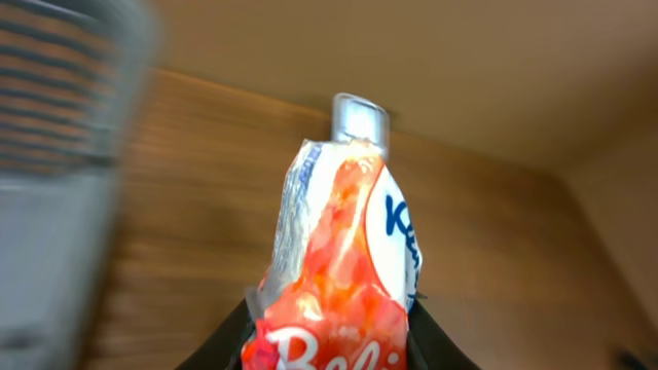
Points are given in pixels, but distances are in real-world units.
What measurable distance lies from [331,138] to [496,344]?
1.526ft

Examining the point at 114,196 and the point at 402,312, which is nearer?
the point at 402,312

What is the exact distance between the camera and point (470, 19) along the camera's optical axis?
0.569 m

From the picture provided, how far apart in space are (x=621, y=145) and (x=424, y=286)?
2.424 ft

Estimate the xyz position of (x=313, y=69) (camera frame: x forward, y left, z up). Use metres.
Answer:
(0.645, 0.032, 0.225)

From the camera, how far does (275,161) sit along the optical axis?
0.575 metres

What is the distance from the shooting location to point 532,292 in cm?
65.4

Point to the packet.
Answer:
(344, 236)

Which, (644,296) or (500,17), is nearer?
(500,17)

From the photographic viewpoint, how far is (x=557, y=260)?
0.746 meters

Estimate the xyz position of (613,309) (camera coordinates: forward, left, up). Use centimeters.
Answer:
(73.0, -62.8, -27.5)

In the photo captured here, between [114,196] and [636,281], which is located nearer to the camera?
[114,196]

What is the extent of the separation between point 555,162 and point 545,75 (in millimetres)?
351

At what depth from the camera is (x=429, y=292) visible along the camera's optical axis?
555 mm

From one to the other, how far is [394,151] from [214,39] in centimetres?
41.4

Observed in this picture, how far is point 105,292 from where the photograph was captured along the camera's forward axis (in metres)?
0.372

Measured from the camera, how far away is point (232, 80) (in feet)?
2.113

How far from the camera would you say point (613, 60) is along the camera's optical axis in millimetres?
649
